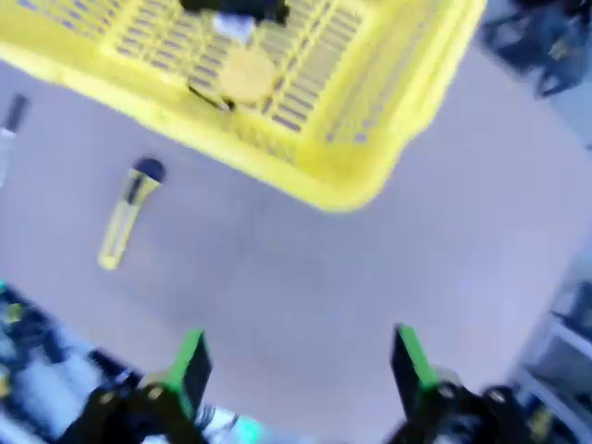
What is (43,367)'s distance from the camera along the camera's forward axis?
0.55m

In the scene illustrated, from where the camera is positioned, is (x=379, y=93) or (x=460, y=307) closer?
(x=379, y=93)

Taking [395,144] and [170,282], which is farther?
[170,282]

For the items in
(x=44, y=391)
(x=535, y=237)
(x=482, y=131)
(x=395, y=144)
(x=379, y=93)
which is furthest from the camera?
(x=44, y=391)

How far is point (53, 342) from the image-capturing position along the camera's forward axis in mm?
528

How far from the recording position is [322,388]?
420mm

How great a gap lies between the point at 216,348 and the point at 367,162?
0.32 meters

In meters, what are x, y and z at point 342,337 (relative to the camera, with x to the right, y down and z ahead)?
(0.058, 0.133, 0.405)

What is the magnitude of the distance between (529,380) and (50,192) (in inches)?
82.10

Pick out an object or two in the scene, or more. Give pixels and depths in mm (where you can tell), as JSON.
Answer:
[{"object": "yellow-and-black utility knife", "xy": [126, 216], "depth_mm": 352}, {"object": "basket", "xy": [333, 184], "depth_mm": 185}, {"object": "stapler", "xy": [236, 8]}, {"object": "slim dark pen", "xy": [204, 97], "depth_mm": 330}, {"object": "round yellow tape measure", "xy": [245, 72], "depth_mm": 309}]

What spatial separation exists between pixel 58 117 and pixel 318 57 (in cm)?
32.7

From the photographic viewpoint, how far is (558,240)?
40.1cm

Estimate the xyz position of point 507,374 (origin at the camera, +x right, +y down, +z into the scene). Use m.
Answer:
(0.350, 0.237, 0.443)

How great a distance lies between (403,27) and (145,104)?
209 millimetres

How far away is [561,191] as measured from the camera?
38.6cm

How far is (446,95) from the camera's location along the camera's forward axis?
0.35 m

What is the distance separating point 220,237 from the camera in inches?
14.64

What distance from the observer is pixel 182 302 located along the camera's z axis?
0.39 metres
